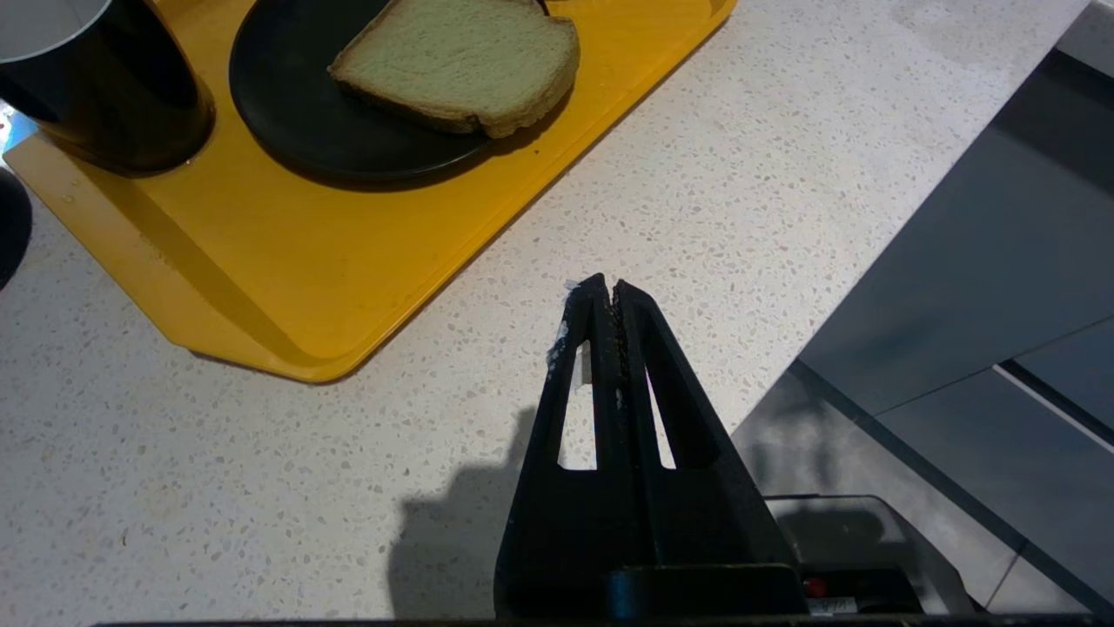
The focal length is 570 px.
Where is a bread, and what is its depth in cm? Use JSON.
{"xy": [457, 62], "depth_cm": 34.5}
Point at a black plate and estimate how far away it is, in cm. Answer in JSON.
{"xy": [287, 131], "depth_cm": 33.9}
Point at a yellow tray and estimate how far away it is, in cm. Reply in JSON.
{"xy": [348, 260], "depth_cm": 32.3}
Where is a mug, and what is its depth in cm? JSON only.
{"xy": [104, 96], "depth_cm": 29.4}
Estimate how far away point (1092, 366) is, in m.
0.619
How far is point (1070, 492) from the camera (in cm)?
79.4
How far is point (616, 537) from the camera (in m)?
0.075
